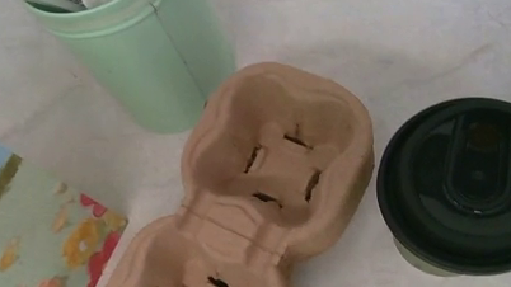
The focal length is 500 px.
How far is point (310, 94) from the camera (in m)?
0.302
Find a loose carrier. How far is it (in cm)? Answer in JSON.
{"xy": [239, 239], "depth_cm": 28.5}
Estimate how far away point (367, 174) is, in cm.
29.9
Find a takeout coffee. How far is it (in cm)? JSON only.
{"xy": [479, 186], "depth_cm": 23.0}
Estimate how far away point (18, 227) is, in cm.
29.9
